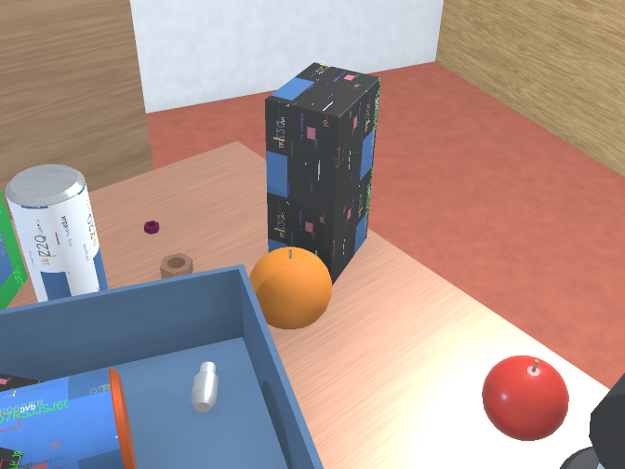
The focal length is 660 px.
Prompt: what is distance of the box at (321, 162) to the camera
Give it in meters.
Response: It's about 0.522 metres away.

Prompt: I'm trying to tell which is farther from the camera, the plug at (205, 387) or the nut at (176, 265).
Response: The nut, by depth.

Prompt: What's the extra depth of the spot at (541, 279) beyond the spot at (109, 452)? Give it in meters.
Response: 1.689 metres.

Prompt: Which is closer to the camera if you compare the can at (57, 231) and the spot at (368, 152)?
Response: It's the can at (57, 231).

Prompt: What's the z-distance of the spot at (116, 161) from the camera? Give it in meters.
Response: Maybe 1.027 metres.

